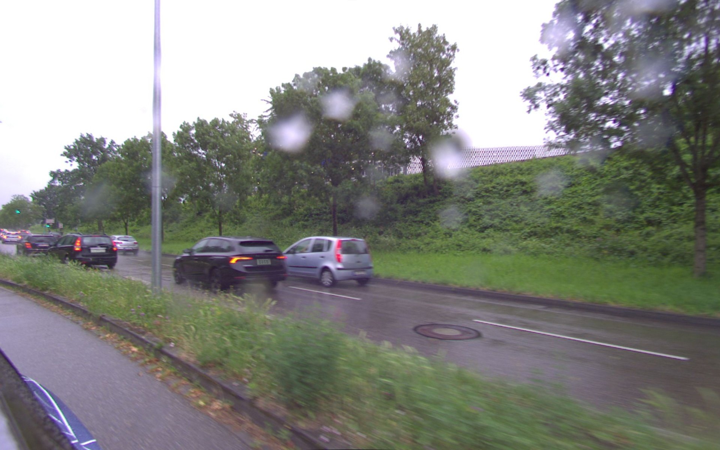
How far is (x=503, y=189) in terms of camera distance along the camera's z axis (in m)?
23.1

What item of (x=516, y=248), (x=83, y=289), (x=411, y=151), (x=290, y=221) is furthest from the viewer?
(x=290, y=221)

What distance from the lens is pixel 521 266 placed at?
13030mm

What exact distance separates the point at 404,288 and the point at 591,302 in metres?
5.07

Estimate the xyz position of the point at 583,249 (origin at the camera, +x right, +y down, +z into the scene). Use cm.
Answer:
(936, 103, 1530)

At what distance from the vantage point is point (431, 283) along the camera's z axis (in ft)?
37.6

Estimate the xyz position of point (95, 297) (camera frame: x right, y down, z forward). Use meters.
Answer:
(-5.16, 1.43, 7.44)

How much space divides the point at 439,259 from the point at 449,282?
4941mm

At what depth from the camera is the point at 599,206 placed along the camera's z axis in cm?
1791

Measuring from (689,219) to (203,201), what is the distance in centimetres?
2758

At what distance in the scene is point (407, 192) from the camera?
1122 inches

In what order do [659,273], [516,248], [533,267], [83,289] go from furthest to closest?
[516,248] → [533,267] → [659,273] → [83,289]

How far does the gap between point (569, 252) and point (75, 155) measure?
3680 inches

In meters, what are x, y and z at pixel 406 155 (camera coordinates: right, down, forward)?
(3.31, -4.24, 23.70)

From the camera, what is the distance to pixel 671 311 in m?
7.40

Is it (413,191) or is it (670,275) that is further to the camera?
(413,191)

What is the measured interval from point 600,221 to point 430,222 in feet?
30.2

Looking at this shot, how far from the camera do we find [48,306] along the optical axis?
7.70m

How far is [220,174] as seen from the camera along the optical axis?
3094 centimetres

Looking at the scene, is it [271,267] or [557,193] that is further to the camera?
[557,193]

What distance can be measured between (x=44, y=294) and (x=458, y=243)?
619 inches

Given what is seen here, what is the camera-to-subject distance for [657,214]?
15379 mm

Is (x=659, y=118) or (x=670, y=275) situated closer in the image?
(x=670, y=275)
